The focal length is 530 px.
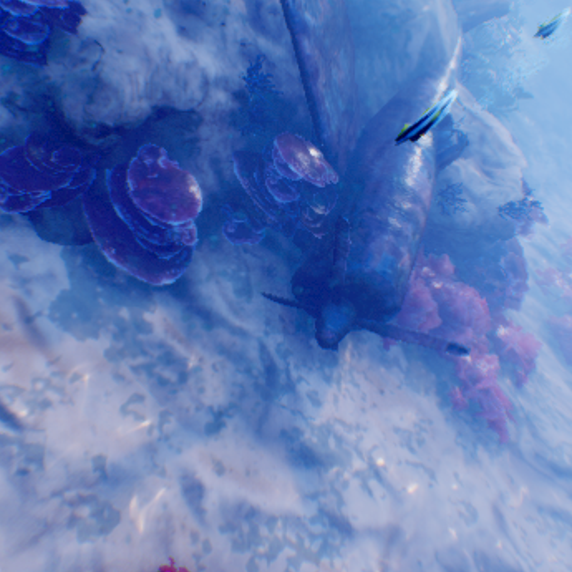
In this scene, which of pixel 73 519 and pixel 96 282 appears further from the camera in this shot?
pixel 96 282

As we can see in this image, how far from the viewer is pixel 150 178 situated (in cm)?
580

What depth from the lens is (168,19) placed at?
617 cm

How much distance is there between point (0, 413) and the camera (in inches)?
193

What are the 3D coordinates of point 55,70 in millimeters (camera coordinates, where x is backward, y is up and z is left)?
(-5304, 2248, 2378)

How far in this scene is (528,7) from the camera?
71.3 feet

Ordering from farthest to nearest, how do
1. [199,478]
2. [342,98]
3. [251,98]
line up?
[342,98] > [251,98] > [199,478]

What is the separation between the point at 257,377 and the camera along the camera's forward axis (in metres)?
6.86

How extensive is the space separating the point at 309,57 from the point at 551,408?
8.23 metres

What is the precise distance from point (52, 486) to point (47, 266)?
2.12m

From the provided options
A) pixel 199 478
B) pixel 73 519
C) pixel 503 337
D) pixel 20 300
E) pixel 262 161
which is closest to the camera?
pixel 73 519

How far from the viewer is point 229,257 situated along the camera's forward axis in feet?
23.9

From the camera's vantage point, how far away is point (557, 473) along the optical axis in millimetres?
9544

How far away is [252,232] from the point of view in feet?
24.1

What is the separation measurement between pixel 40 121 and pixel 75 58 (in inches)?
30.1

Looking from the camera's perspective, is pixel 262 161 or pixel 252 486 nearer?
pixel 252 486

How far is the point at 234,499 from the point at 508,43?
1830cm

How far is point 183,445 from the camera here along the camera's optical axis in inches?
230

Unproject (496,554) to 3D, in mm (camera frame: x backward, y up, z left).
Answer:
(-7883, -3638, -2941)

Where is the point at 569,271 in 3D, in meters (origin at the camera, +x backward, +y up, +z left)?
(-14.93, 0.50, -8.11)

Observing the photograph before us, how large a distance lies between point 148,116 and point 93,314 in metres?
2.26

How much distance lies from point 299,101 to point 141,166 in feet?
9.02

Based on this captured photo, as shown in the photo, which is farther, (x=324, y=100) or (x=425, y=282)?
(x=425, y=282)
